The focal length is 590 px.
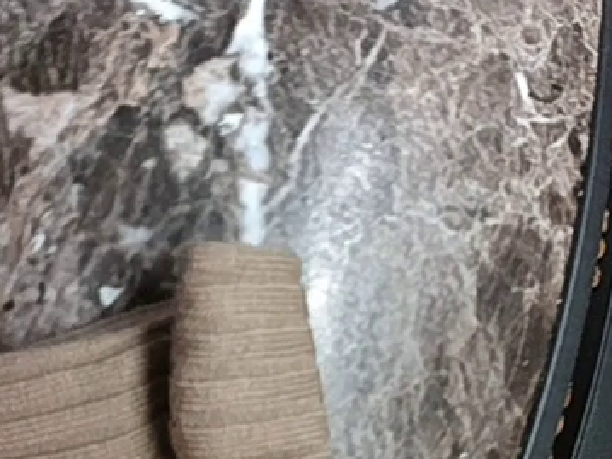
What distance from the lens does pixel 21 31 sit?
10.2 centimetres

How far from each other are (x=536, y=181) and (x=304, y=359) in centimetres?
8.4

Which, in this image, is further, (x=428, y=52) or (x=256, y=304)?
(x=428, y=52)

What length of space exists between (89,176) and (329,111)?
5.2 centimetres

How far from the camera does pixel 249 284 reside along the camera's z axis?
0.299ft

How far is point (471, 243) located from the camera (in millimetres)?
131

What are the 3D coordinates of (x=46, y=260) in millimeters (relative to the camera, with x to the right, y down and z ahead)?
(-46, 5, 97)

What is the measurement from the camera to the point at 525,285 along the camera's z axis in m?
0.135

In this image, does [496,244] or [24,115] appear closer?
[24,115]

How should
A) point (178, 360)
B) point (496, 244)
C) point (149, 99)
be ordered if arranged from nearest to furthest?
point (178, 360) < point (149, 99) < point (496, 244)

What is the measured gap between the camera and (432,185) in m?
0.129

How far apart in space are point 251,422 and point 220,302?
1.9 cm

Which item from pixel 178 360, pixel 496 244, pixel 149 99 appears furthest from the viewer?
pixel 496 244

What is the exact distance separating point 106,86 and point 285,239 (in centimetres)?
4.6

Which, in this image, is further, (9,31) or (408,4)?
(408,4)

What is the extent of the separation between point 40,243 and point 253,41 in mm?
60

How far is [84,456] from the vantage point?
8.5 cm

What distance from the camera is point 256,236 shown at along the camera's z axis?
0.113 metres

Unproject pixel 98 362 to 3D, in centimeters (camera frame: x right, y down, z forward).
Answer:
(-3.3, 2.2, 8.9)

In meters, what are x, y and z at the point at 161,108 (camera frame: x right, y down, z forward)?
(-0.028, -0.024, 0.110)

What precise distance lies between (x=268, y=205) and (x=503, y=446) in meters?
0.078

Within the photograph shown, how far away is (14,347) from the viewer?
0.093m

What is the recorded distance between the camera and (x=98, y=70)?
0.107 metres
